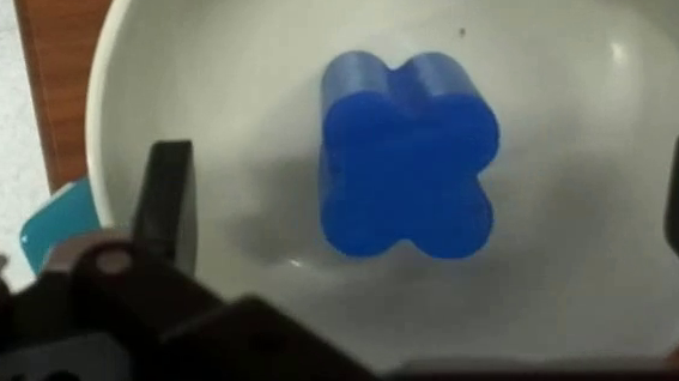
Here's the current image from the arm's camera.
Prompt: What is the Euclidean distance between the bowl at (256, 14) and the blue cube at (407, 171), in centimeters? Answer in a sentence.
Response: That's roughly 5.8 cm.

Prompt: How far does the blue cube at (407, 171) lie from the point of view of this shot, in centimeters? Answer in a sentence.
Response: The blue cube at (407, 171) sits about 18.2 cm away.

Prompt: Is the blue cube at (407, 171) more than 2 cm in width? Yes or no?
Response: Yes

